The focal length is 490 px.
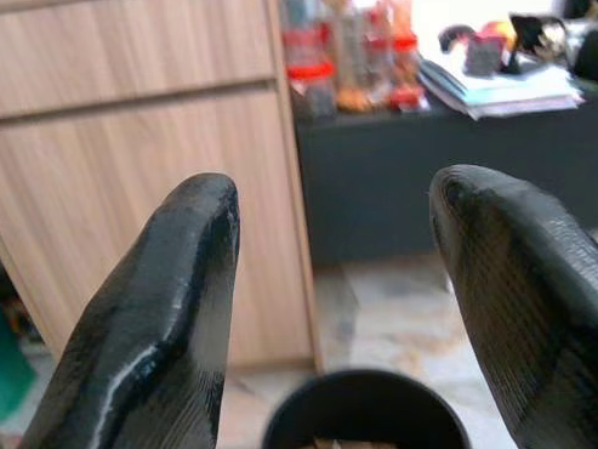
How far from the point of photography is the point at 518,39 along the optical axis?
1.178m

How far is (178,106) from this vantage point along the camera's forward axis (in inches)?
31.21

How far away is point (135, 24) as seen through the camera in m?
0.727

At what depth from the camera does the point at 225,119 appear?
81.0 centimetres

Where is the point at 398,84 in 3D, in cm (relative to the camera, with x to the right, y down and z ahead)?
(21.3, -30.5, 107.5)

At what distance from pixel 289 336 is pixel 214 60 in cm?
58.8

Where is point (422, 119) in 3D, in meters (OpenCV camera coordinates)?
(0.240, -0.206, 0.971)

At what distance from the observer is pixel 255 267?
960 mm

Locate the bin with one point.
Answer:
(366, 410)

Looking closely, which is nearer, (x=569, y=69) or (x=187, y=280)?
(x=187, y=280)

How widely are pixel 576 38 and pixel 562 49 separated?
0.134 ft

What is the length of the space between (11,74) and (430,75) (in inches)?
32.00

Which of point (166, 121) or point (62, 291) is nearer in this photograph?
point (166, 121)

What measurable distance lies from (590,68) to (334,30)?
54.4 cm

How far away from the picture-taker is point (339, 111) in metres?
1.046

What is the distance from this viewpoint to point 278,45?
756 mm

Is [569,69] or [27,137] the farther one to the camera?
[569,69]

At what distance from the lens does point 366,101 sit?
1.032 m
